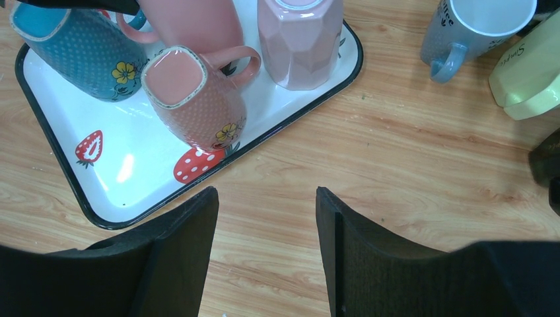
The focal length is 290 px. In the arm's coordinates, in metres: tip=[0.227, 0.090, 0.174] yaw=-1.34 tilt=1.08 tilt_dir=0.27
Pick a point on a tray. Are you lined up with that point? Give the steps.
Tray: at (125, 175)
Going straight down, the gripper lands at: (281, 206)
Offset right in the picture ≈ -0.177 m
Offset up in the picture ≈ 0.034 m
Picture right, in the arm's axes = (cos(yaw), sin(yaw)) = (cos(-1.34), sin(-1.34)) = (0.229, -0.973)
Picture up, in the arm's axes = (-sin(yaw), cos(yaw)) = (0.973, 0.229)
Move = offset right * picture right + offset up * picture up = -0.177 * (0.229, -0.973) + 0.034 * (0.973, 0.229) = (-0.007, 0.180) m
Target = tip + move = (0.227, 0.090) + (-0.007, 0.180) = (0.220, 0.270) m
Length of the move = sqrt((-0.007)^2 + 0.180^2) = 0.180 m
Lined up (within 0.02 m)? 0.180 >= 0.02, so no
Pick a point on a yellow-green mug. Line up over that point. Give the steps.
Yellow-green mug: at (524, 80)
Going straight down, the gripper lands at: (281, 206)
Offset right in the picture ≈ 0.222 m
Offset up in the picture ≈ 0.111 m
Picture right, in the arm's axes = (cos(yaw), sin(yaw)) = (cos(-1.34), sin(-1.34)) = (0.229, -0.973)
Picture up, in the arm's axes = (-sin(yaw), cos(yaw)) = (0.973, 0.229)
Move = offset right * picture right + offset up * picture up = 0.222 * (0.229, -0.973) + 0.111 * (0.973, 0.229) = (0.159, -0.191) m
Target = tip + move = (0.227, 0.090) + (0.159, -0.191) = (0.386, -0.101) m
Length of the move = sqrt(0.159^2 + (-0.191)^2) = 0.249 m
Lined up before moving (within 0.02 m)? 0.249 >= 0.02, so no
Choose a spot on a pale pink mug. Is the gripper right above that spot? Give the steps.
Pale pink mug: at (193, 95)
Going straight down, the gripper lands at: (281, 206)
Offset right in the picture ≈ -0.063 m
Offset up in the picture ≈ 0.081 m
Picture right, in the arm's axes = (cos(yaw), sin(yaw)) = (cos(-1.34), sin(-1.34)) = (0.229, -0.973)
Picture up, in the arm's axes = (-sin(yaw), cos(yaw)) = (0.973, 0.229)
Move = offset right * picture right + offset up * picture up = -0.063 * (0.229, -0.973) + 0.081 * (0.973, 0.229) = (0.064, 0.080) m
Target = tip + move = (0.227, 0.090) + (0.064, 0.080) = (0.291, 0.170) m
Length of the move = sqrt(0.064^2 + 0.080^2) = 0.102 m
Lined up (within 0.02 m)? 0.102 >= 0.02, so no
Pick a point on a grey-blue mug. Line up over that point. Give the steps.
Grey-blue mug: at (473, 24)
Going straight down, the gripper lands at: (281, 206)
Offset right in the picture ≈ 0.171 m
Offset up in the picture ≈ 0.154 m
Picture right, in the arm's axes = (cos(yaw), sin(yaw)) = (cos(-1.34), sin(-1.34)) = (0.229, -0.973)
Picture up, in the arm's axes = (-sin(yaw), cos(yaw)) = (0.973, 0.229)
Move = offset right * picture right + offset up * picture up = 0.171 * (0.229, -0.973) + 0.154 * (0.973, 0.229) = (0.189, -0.131) m
Target = tip + move = (0.227, 0.090) + (0.189, -0.131) = (0.416, -0.041) m
Length of the move = sqrt(0.189^2 + (-0.131)^2) = 0.230 m
Lined up before moving (within 0.02 m)? 0.230 >= 0.02, so no
